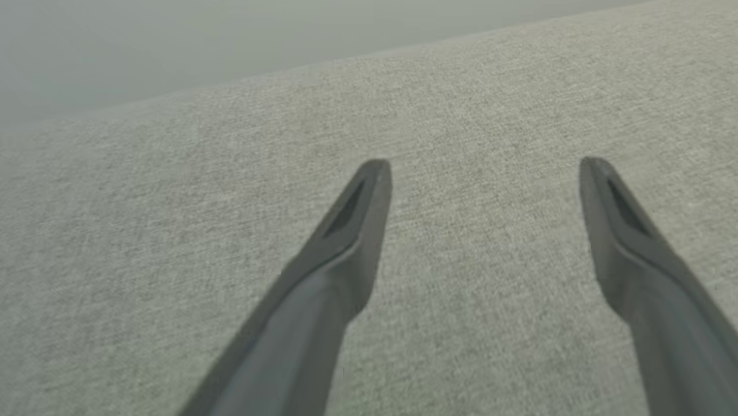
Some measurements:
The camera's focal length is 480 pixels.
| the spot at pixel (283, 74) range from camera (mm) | 286 |
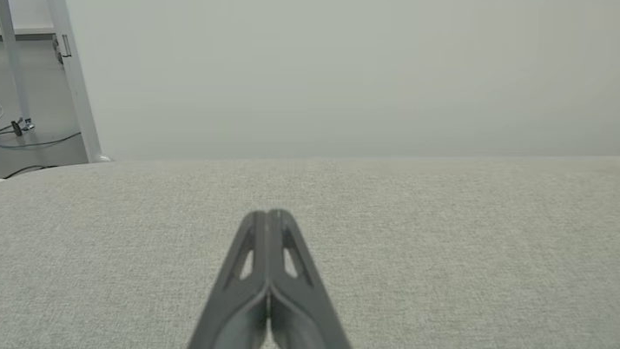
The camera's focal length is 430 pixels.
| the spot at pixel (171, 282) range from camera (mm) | 295 |
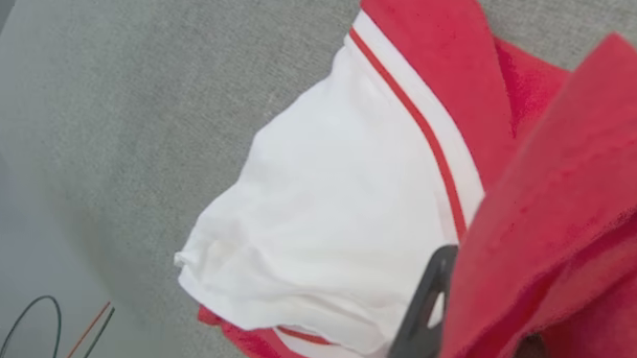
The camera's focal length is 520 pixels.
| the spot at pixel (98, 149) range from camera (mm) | 370 |
